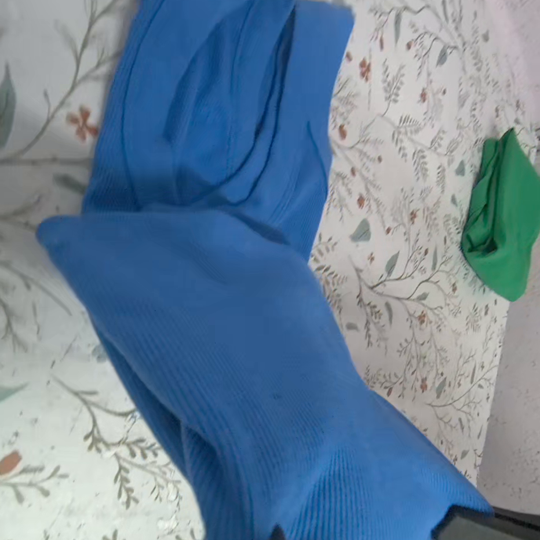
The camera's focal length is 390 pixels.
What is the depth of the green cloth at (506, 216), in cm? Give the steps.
Actual span ≈ 17.0 cm
Opposite edges: (489, 287), (523, 153)
Span in pixels = √((523 − 489)² + (287 − 153)²) = 138 px
Depth = focal length × actual span / span in pixels = 390 × 17.0 / 138 = 48.0 cm
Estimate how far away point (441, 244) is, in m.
0.44
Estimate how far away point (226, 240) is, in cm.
18.4
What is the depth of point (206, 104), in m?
0.22
